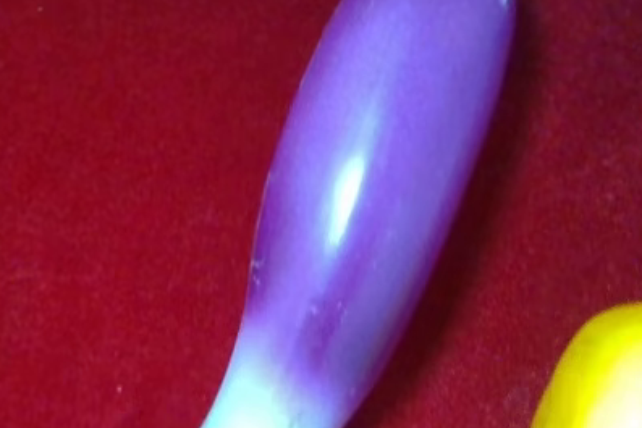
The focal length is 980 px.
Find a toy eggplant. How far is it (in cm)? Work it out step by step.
Position in the image: (388, 117)
Endpoints: (256, 238), (418, 299)
Size in pixels = √((418 − 256)² + (299 − 238)²) = 173 px
Physical size ≈ 4.5 cm
Depth = focal length × physical size / size in pixels = 980 × 4.5 / 173 = 25.5 cm
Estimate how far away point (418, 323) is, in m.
0.293
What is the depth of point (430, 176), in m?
0.244
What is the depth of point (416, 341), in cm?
29.3
